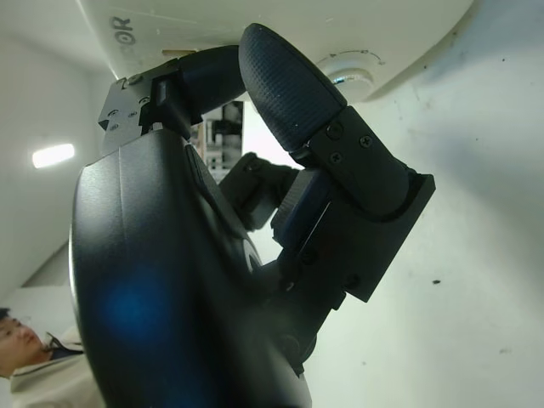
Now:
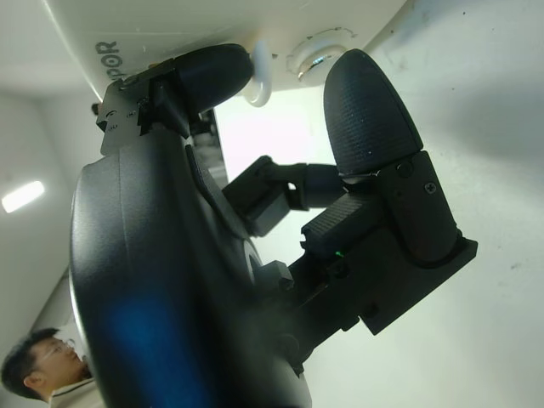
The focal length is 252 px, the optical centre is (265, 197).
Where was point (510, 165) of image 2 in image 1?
[521, 234]
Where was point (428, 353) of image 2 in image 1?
out of view
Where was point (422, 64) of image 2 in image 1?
[449, 106]
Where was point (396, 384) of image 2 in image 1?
out of view
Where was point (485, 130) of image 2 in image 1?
[502, 190]
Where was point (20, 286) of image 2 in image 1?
[29, 238]
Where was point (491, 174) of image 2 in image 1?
[499, 239]
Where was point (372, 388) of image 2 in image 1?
out of view
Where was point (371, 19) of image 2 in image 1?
[402, 49]
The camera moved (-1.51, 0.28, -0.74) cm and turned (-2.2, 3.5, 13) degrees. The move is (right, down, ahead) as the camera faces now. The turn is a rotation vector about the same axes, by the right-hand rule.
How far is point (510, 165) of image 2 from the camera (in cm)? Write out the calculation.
In image 1: (521, 234)
Lens distortion: too large to triangulate
Depth ≈ 12.3 cm
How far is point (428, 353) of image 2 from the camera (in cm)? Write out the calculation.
In image 1: out of view, so can't triangulate
Depth ≈ 19.8 cm
